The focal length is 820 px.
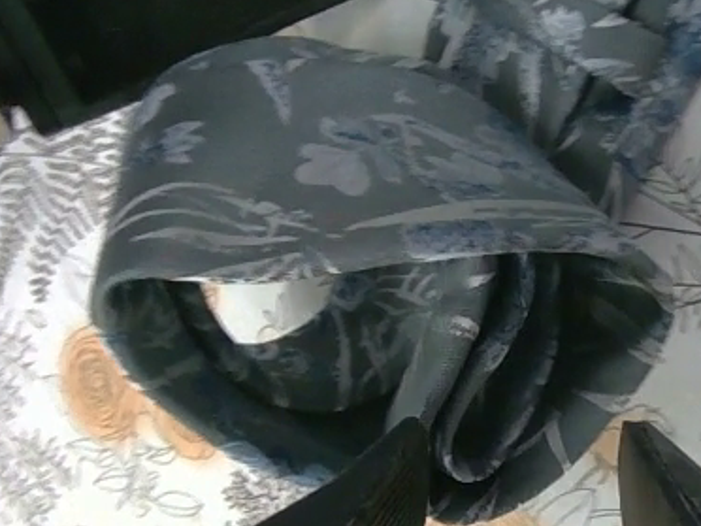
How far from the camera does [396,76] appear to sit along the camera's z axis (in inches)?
6.14

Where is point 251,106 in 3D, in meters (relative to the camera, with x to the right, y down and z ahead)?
(-0.015, -0.026, 0.145)

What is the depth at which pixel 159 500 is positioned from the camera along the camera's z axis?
28.0cm

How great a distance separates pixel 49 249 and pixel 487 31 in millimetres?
183

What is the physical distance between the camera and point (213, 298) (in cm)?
25.7

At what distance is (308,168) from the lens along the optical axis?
0.437 feet

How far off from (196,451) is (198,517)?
2.2 cm

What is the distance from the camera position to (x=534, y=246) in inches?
4.89

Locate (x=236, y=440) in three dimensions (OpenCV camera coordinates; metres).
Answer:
(-0.020, 0.032, 0.150)

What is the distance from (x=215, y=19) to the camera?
0.621 ft

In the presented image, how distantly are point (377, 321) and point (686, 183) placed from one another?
0.073 m

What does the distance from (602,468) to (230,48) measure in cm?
12.1

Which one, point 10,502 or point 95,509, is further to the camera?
point 10,502

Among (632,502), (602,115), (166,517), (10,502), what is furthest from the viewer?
(10,502)

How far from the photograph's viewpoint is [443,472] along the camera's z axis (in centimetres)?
14.7

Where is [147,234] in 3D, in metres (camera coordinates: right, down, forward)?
(-0.028, -0.004, 0.127)

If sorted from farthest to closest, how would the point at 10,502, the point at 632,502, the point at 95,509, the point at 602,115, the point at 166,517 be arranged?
the point at 10,502 → the point at 95,509 → the point at 166,517 → the point at 602,115 → the point at 632,502

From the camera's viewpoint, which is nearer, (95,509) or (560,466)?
(560,466)

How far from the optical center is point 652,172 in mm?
169

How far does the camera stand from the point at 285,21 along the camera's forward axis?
0.196m

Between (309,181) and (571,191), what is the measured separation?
46 millimetres

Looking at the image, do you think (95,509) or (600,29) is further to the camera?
(95,509)

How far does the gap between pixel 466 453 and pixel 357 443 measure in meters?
0.026
